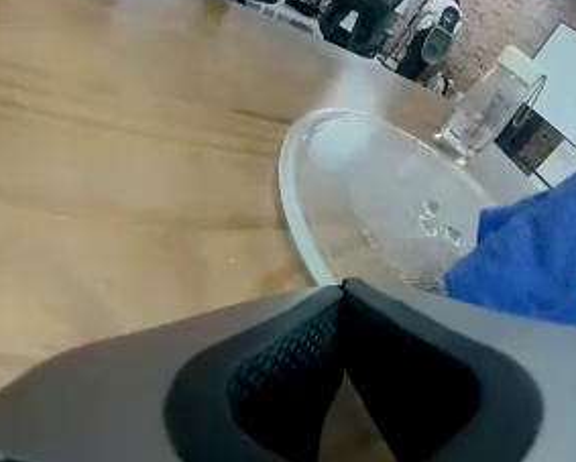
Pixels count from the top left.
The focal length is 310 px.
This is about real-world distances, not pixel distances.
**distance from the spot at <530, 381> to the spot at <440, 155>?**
31.2 centimetres

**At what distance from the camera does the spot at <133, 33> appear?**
19.9 centimetres

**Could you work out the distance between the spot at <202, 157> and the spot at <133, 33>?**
13.9 centimetres

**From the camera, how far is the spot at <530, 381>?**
5.0 centimetres

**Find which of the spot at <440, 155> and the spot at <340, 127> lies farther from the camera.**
the spot at <440, 155>

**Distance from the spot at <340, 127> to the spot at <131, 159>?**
16.6 centimetres

